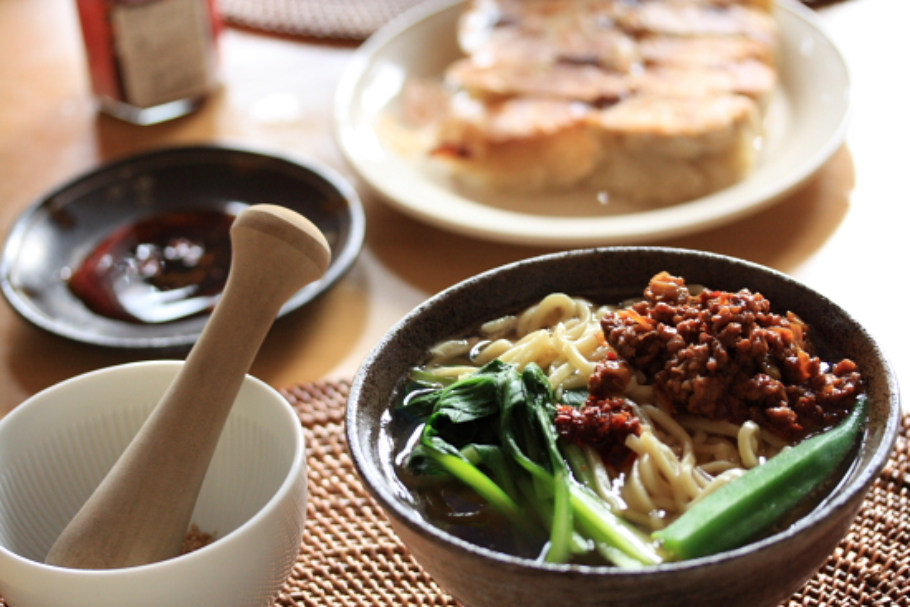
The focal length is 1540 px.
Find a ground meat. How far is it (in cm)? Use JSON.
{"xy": [732, 359], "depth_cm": 43.6}
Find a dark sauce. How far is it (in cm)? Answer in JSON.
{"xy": [158, 268], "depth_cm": 67.6}
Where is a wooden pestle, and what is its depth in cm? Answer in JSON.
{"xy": [194, 401], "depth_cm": 46.9}
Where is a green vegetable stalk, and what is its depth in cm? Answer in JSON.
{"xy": [528, 454], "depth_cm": 43.0}
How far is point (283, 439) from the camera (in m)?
0.480
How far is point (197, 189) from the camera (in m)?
0.739
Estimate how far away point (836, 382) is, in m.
0.436
